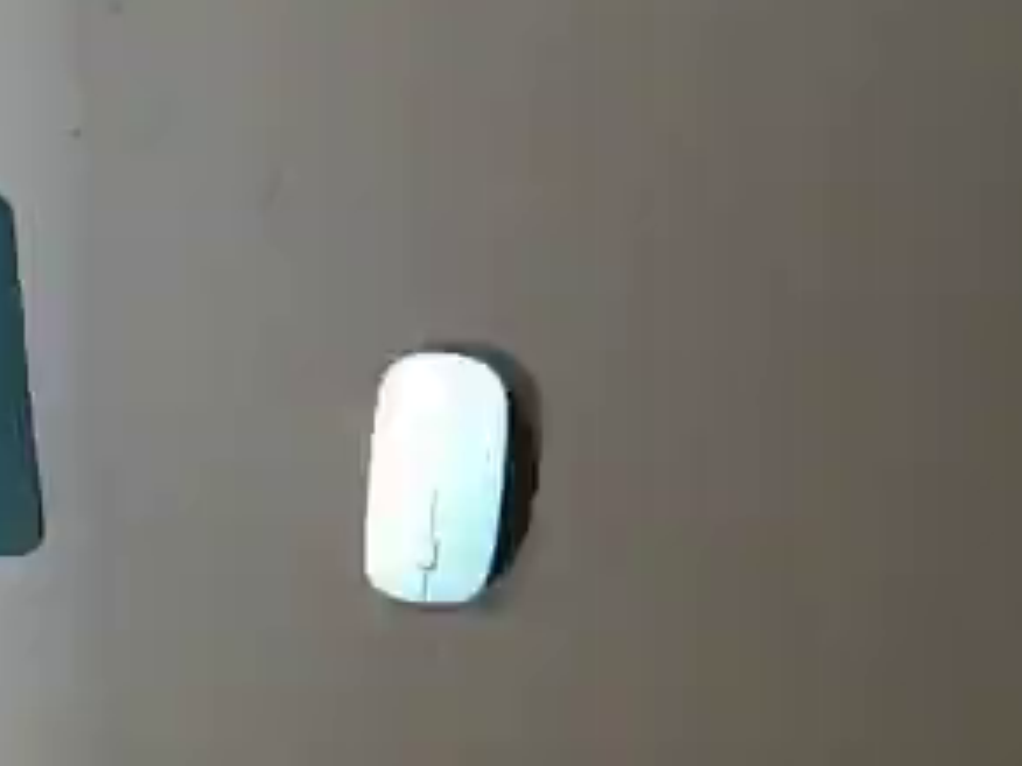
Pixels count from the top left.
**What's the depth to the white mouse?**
~57.6 centimetres

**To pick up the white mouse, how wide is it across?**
~5.7 centimetres

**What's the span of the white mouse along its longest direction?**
~11.1 centimetres

